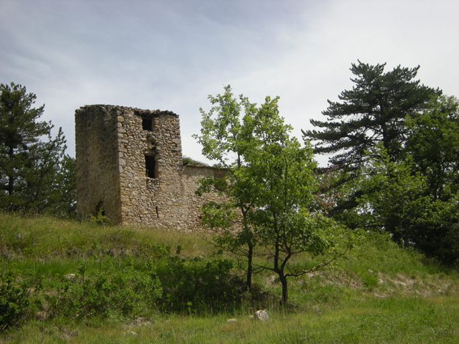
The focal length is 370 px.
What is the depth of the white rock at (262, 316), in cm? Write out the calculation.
Opposite edges: (253, 315), (268, 315)
Actual span ≈ 37.1 cm
Apparent span = 268 - 253 = 15 px
Depth = focal length * actual span / apparent span = 370 * 37.1 / 15 = 915.1 cm
